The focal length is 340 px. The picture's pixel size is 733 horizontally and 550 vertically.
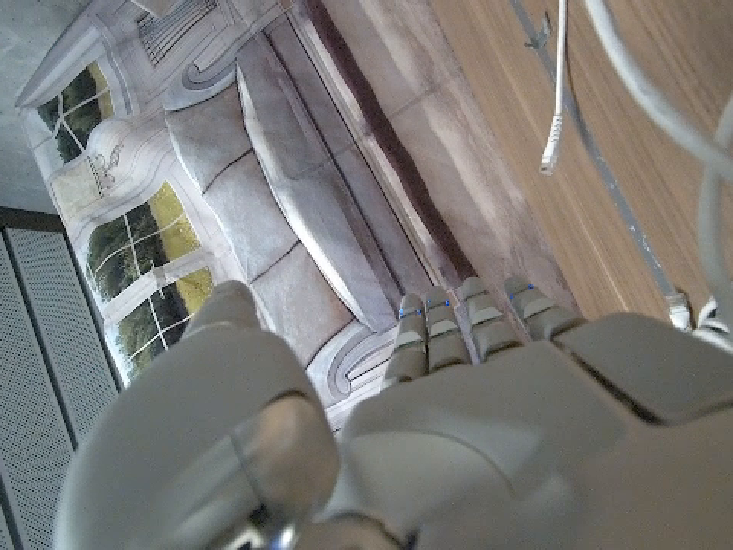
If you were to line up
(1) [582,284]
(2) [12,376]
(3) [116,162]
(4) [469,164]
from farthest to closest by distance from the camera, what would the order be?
(2) [12,376], (3) [116,162], (4) [469,164], (1) [582,284]

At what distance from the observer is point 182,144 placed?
2.311ft

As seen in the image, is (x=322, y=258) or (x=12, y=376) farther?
(x=12, y=376)

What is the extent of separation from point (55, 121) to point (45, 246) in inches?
30.30

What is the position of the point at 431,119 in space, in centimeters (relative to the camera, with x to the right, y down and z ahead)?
(11.3, -24.5, 58.5)

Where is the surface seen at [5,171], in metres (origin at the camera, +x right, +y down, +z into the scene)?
(-1.183, -0.310, 1.204)

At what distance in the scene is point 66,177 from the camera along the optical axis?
81.3 centimetres

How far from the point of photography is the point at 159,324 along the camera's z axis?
680 mm

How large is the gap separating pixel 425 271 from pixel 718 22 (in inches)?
16.65

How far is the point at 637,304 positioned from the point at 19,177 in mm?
1748

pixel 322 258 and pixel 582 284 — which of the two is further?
pixel 322 258

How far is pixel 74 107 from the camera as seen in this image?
827 mm

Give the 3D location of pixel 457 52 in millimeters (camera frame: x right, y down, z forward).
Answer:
(152, -338, 563)

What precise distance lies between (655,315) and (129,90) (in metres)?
1.01

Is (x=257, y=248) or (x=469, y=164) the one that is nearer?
(x=469, y=164)

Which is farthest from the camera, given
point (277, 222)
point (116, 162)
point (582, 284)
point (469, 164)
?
point (116, 162)

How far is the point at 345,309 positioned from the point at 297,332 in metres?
0.11

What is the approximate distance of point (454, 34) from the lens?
534mm

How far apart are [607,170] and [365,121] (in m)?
0.43

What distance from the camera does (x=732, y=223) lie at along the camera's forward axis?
178 millimetres

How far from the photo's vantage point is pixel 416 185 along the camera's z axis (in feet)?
1.90

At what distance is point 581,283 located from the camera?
0.46 m

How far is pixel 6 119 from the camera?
1052 mm
